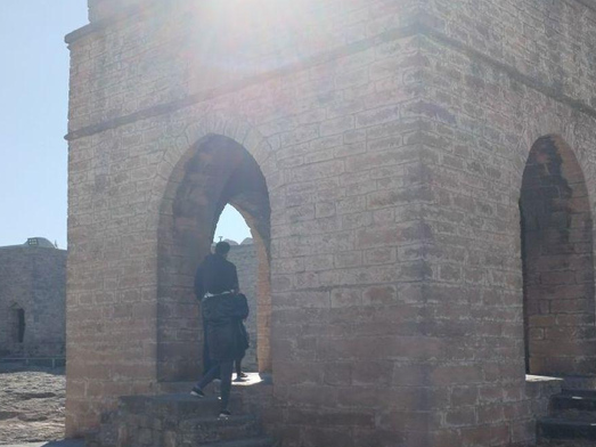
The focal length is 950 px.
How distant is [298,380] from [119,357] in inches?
103

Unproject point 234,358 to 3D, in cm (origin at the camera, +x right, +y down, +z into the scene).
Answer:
(-57, 120, 839)

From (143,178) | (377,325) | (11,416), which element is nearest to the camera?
(377,325)

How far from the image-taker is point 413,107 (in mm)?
7531

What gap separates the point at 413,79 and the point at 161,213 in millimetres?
3304

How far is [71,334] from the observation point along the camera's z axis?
10.5 metres

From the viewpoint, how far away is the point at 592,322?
32.0 ft

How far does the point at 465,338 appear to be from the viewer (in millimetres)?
7719

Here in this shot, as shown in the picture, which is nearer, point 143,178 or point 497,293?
point 497,293

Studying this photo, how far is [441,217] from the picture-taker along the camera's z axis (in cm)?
762

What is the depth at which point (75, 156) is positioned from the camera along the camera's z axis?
1080 cm

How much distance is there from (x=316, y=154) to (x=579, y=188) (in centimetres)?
328

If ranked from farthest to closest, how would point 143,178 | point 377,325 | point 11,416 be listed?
point 11,416 > point 143,178 > point 377,325

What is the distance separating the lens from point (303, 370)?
318 inches

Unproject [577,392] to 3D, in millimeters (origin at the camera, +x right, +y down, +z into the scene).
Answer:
(2597, 1575, 8962)

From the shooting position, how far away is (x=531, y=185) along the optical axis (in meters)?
10.1

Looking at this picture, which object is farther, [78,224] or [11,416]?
[11,416]

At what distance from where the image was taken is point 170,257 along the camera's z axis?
9718 millimetres

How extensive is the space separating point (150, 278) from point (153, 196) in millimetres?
848

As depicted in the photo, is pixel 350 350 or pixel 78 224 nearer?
pixel 350 350

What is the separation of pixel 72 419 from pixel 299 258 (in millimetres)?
3824

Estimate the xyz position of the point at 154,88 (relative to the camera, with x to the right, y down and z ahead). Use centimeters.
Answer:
(-152, -143, 995)

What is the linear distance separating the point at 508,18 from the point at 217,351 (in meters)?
4.13
